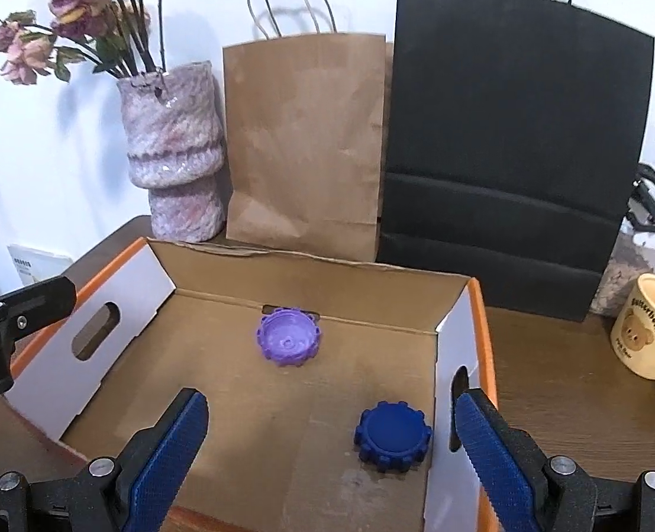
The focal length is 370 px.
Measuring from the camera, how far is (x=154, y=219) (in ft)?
1.503

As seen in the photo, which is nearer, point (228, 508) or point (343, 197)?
point (228, 508)

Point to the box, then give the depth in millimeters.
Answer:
(480, 340), 228 millimeters

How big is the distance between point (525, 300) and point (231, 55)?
447mm

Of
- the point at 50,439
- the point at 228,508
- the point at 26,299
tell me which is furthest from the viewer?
the point at 228,508

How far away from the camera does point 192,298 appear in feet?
1.216

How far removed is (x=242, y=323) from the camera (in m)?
0.340

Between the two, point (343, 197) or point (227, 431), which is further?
point (343, 197)

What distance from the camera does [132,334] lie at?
31.1 cm

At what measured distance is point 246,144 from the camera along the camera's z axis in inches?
16.83

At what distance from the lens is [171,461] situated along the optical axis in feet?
0.252

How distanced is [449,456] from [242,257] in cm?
24.4

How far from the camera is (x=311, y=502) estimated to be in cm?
19.7

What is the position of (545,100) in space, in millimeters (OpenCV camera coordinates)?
(191, -151, 256)

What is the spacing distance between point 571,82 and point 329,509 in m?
0.387

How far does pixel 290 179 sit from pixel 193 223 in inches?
5.85

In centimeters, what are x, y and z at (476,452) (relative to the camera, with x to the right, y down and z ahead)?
(4.3, 5.3, 8.8)

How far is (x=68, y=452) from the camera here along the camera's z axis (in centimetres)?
15.3
